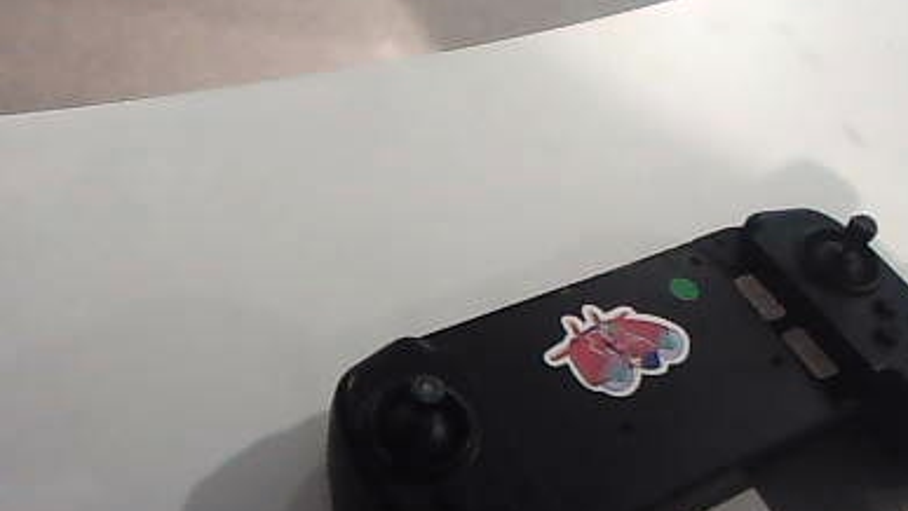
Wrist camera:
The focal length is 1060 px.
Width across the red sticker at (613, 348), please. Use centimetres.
In reality, the red sticker at (613, 348) is 4 cm wide.

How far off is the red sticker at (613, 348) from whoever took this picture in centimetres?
The camera is separated from the red sticker at (613, 348) by 35 cm.

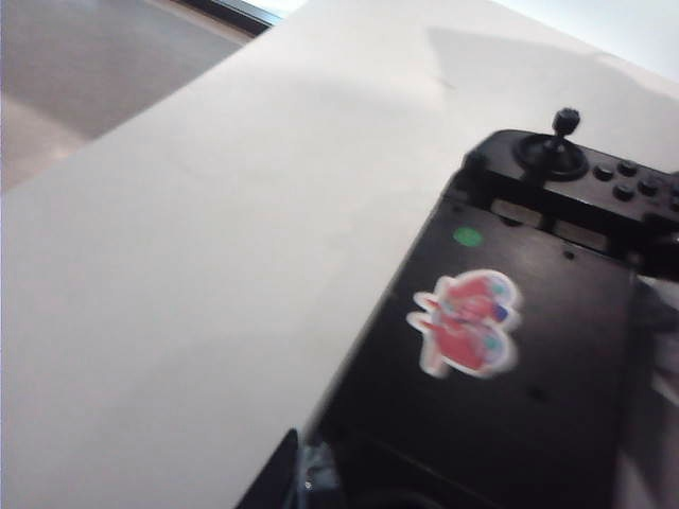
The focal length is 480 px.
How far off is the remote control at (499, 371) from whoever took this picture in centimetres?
The camera is separated from the remote control at (499, 371) by 15 cm.

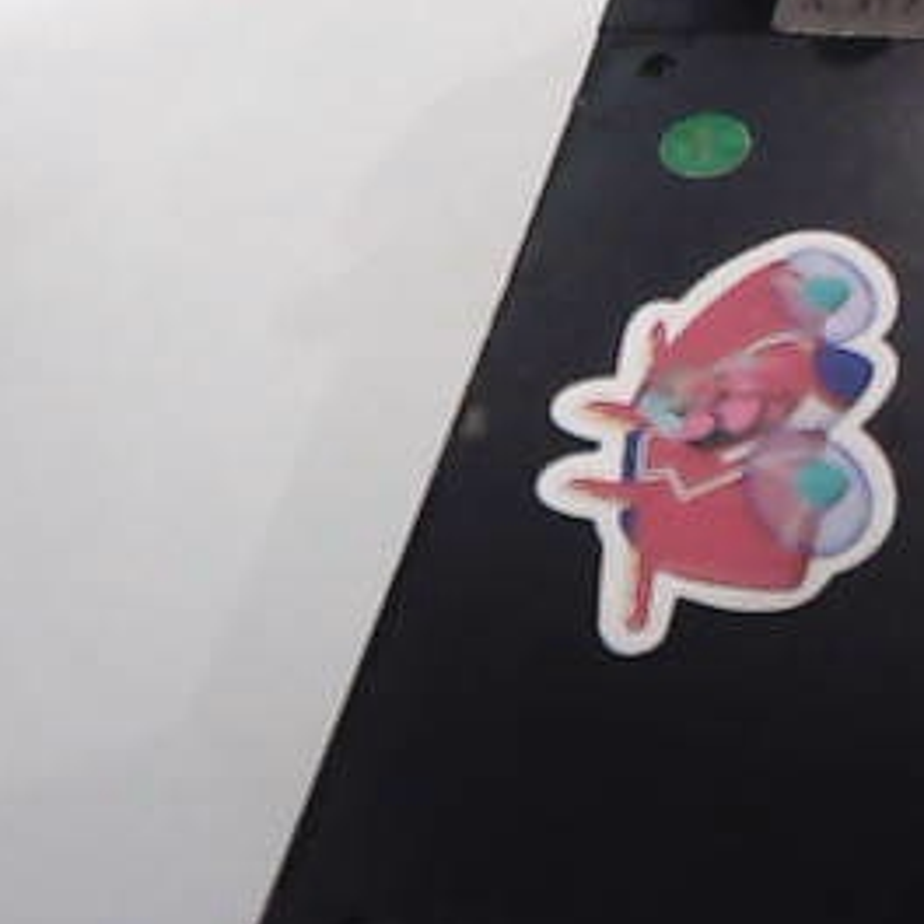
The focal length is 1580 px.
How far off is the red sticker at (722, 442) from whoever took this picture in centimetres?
The camera is separated from the red sticker at (722, 442) by 15 cm.

